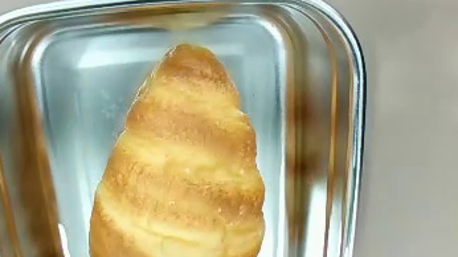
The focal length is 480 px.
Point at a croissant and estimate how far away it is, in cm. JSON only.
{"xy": [179, 196], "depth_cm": 15.8}
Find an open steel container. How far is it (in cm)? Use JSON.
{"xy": [334, 216], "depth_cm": 16.6}
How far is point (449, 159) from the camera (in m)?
0.21
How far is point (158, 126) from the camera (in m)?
0.16
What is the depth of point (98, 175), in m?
0.20
